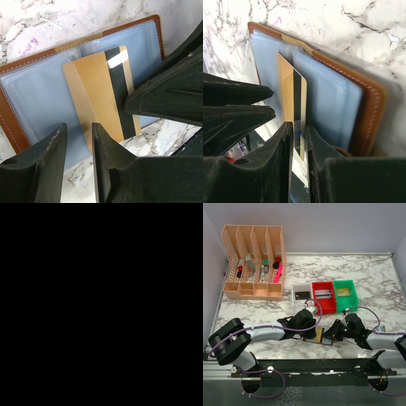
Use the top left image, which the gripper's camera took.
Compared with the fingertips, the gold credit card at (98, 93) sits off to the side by 0.6 in to the right.
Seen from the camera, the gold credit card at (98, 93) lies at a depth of 6.0 in.
